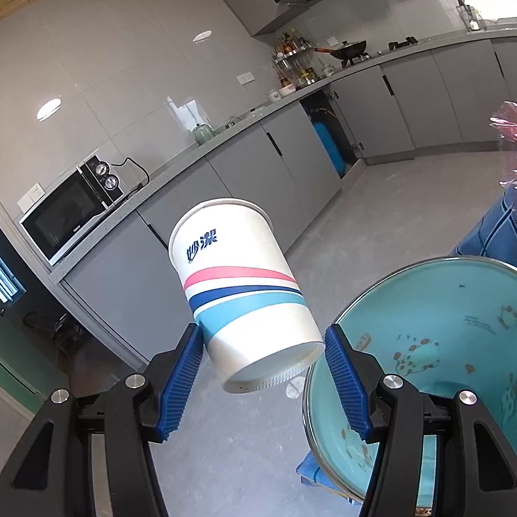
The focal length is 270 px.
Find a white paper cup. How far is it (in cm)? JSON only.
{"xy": [251, 311], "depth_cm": 10.8}
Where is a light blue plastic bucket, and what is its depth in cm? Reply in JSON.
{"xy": [453, 325], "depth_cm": 25.2}
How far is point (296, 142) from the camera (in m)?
1.46
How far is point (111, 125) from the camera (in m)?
1.32
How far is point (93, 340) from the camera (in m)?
2.29
